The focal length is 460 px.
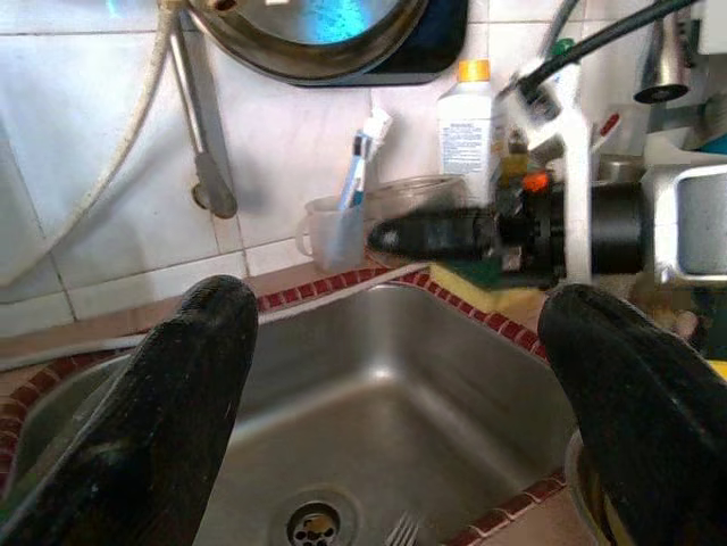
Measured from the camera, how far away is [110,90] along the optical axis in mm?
436

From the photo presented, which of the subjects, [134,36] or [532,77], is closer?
[532,77]

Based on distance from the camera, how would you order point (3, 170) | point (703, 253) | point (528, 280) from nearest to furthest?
point (703, 253) < point (528, 280) < point (3, 170)

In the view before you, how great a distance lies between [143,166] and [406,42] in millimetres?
317

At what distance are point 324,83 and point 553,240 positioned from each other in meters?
0.374

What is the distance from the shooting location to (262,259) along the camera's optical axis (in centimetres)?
56.6

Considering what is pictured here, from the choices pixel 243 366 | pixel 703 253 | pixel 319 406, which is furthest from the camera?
pixel 319 406

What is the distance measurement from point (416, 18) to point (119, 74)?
30.6 cm

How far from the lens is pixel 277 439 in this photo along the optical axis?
1.699 ft

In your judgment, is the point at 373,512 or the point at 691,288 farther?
the point at 373,512

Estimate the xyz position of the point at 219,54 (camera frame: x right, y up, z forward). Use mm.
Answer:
(-150, 221, 472)

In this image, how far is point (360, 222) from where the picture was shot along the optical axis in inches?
21.45

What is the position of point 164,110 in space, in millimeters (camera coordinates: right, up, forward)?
(-202, 158, 459)

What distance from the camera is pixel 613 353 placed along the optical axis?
0.255 ft

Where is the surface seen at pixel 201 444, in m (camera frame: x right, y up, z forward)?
(-0.026, -0.028, 0.072)

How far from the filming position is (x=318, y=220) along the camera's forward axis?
1.747ft

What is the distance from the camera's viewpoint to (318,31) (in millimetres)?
443

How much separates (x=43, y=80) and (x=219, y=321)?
1.501ft

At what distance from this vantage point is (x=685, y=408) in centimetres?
6.3

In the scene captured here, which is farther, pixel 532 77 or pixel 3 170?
pixel 3 170

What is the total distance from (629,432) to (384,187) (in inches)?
21.06

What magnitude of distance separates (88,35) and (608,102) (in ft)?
2.540

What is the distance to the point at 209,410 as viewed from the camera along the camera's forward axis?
75 millimetres
